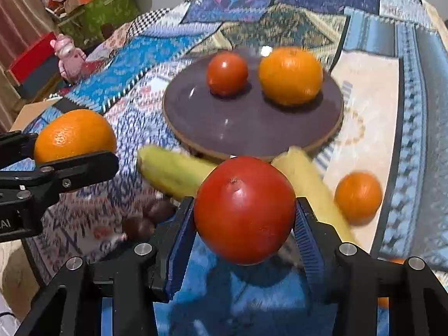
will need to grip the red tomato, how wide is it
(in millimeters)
45 mm
